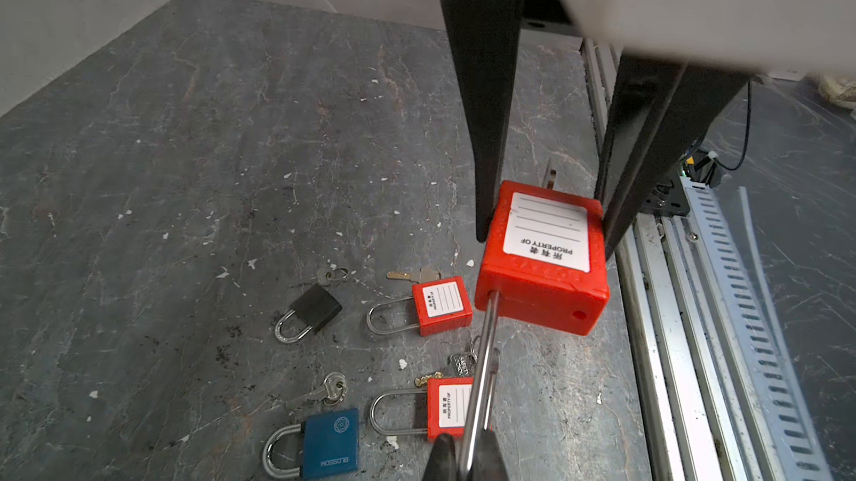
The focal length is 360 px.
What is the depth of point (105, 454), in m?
0.239
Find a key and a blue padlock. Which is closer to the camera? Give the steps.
Key: pixel (425, 275), depth ≈ 34.0 cm
Blue padlock: pixel (329, 430), depth ≈ 24.7 cm
Compare the depths: 24.7 < 34.0
Closer: blue padlock
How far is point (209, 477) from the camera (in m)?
0.237
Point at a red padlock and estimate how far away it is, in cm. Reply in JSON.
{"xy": [543, 264], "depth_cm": 10.9}
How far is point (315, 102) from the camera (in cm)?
48.1
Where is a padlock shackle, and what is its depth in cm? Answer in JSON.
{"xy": [411, 390], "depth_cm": 27.5}
